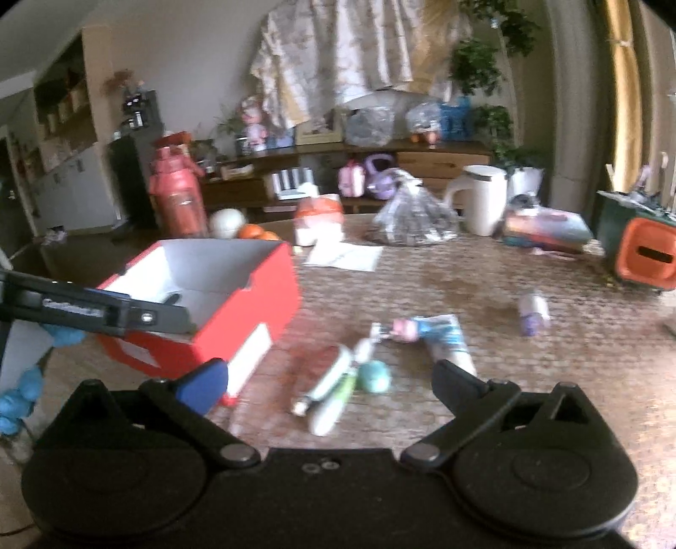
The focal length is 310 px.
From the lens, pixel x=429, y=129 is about 60.4 in away.
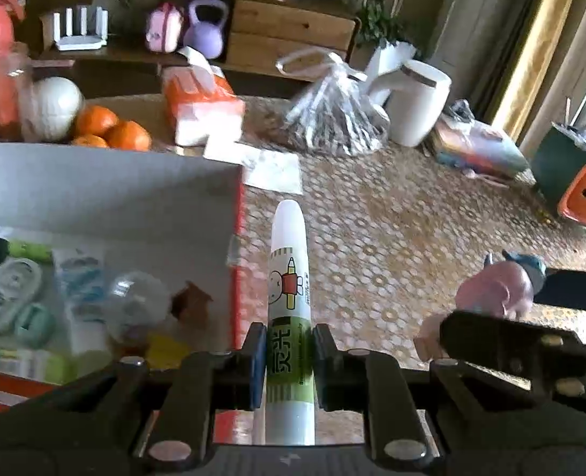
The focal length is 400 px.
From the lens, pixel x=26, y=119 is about 13.7 in away.
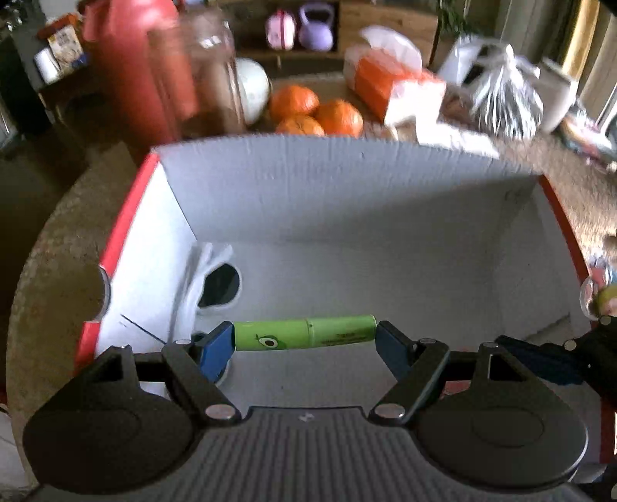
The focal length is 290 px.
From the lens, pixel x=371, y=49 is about 12.5 in away.
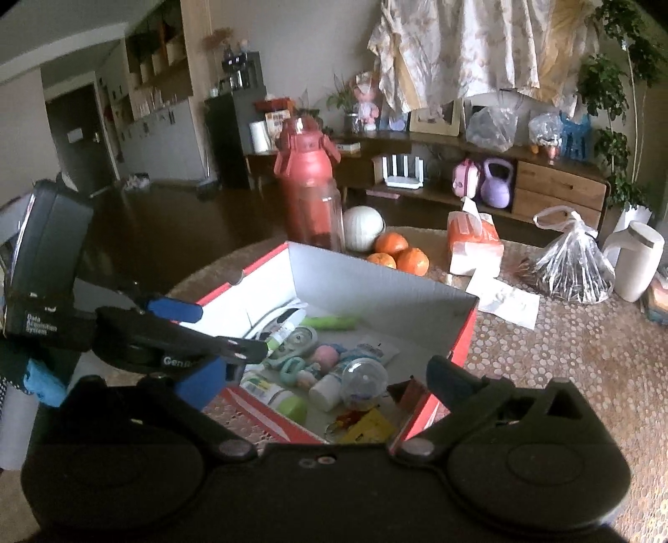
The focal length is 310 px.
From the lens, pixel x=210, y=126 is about 93.3 in away.
